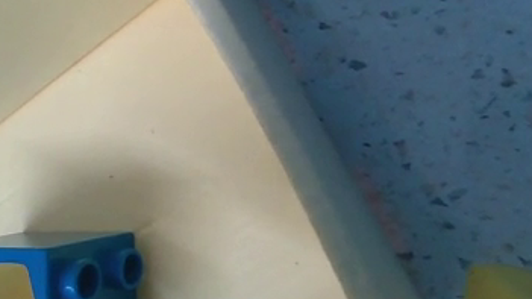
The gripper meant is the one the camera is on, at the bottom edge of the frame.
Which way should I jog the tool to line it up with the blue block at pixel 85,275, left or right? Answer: left
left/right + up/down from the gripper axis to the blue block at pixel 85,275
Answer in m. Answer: 0.035 m left, 0.025 m down
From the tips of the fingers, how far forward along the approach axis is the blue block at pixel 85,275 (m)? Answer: 0.029 m
